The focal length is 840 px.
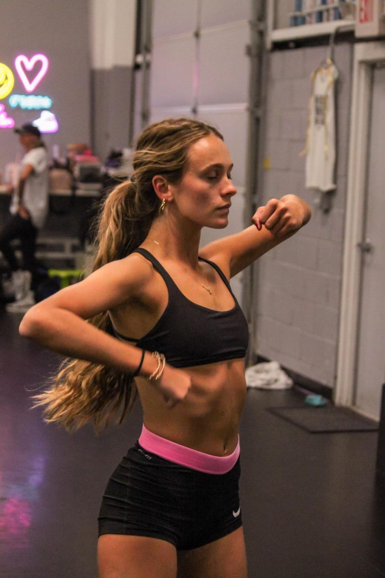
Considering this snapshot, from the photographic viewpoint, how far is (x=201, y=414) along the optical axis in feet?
6.22

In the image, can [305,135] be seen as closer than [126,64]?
Yes

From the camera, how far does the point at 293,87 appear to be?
6.05 m

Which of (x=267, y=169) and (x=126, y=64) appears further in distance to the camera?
(x=126, y=64)

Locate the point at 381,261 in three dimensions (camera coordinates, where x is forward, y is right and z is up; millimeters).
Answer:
(5363, 1203, 173)

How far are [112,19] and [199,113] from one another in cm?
390

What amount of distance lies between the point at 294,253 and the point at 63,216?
5192mm

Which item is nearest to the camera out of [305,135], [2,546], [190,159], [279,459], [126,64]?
[190,159]

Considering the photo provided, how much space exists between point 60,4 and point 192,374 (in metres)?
9.74

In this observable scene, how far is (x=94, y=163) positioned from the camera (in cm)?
993

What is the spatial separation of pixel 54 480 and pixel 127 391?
2214mm

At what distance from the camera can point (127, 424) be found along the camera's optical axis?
519 centimetres

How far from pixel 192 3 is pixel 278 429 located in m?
4.11

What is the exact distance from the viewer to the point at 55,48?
35.1 feet

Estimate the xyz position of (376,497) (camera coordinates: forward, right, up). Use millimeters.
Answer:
(4176, 913, -1034)

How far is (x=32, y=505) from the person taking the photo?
3.86 metres

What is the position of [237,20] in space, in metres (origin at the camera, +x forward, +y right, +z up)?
(6.61, 0.35, 2.10)

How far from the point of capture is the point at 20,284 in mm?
8883

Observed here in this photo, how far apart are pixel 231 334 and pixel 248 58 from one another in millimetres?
4882

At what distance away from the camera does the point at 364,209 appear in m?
5.48

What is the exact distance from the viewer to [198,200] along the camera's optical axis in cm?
190

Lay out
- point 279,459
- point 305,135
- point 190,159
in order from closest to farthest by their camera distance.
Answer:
point 190,159 < point 279,459 < point 305,135
